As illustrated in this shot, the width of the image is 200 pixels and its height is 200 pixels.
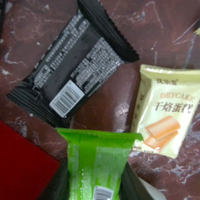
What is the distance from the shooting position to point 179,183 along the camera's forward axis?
0.15 metres

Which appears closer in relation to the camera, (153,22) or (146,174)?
(153,22)

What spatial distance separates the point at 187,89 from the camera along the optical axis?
87 millimetres

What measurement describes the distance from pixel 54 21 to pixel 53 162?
11.9 centimetres

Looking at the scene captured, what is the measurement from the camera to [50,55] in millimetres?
74

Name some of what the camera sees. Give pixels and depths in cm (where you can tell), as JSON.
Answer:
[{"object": "cream packet", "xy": [166, 111], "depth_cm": 9.2}, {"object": "held green packet", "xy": [92, 152]}, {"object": "black packet", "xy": [75, 72], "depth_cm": 7.8}]

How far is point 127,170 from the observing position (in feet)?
0.26

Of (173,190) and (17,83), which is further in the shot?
(173,190)

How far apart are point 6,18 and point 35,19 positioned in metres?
0.02

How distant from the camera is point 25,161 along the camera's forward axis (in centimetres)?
9.2

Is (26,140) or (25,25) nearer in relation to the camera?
(25,25)

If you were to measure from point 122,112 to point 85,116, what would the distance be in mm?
35

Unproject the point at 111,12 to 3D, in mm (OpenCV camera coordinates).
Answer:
(8, -58, 79)

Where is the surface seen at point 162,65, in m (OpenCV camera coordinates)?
(0.051, -0.026, 0.094)

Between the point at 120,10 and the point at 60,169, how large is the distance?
111 mm

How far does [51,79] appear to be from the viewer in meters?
0.08

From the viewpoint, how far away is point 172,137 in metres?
0.10

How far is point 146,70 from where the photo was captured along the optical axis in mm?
84
